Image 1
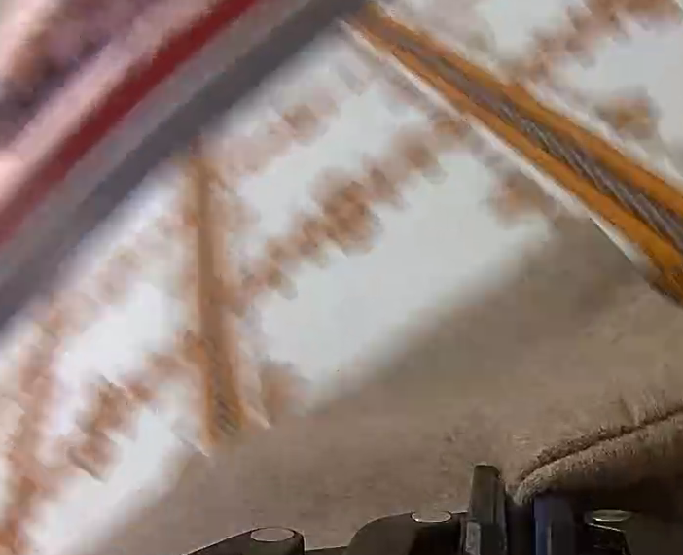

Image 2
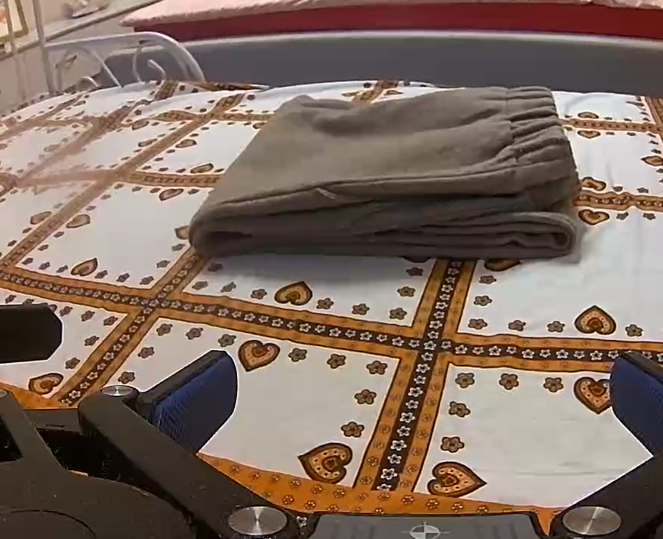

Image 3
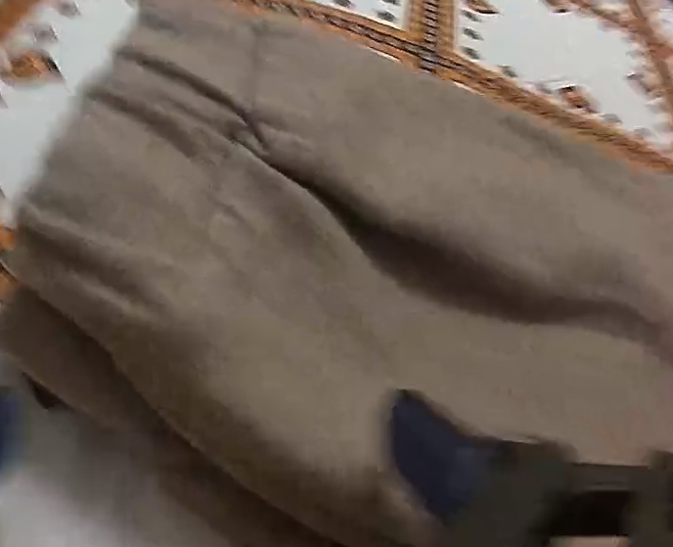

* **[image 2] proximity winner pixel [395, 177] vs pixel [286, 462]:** pixel [286, 462]
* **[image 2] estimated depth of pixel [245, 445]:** 11.3 inches
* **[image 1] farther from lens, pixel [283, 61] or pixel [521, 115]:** pixel [283, 61]
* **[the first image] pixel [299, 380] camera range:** 13.0 inches
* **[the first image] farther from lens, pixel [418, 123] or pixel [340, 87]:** pixel [340, 87]
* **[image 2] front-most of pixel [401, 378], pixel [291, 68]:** pixel [401, 378]
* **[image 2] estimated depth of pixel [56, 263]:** 18.6 inches
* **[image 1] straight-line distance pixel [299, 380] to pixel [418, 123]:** 7.2 inches
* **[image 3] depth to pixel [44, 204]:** 6.5 inches
